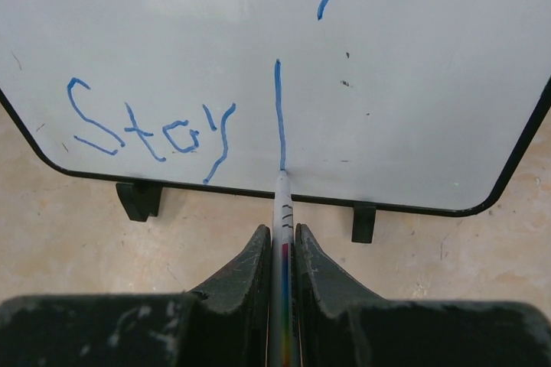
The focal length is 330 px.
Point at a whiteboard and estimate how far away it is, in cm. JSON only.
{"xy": [140, 83], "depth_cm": 18.3}
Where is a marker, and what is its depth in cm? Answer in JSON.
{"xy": [282, 232], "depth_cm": 13.0}
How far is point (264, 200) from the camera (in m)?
0.24
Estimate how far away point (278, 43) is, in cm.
15.4
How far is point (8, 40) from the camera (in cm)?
17.8
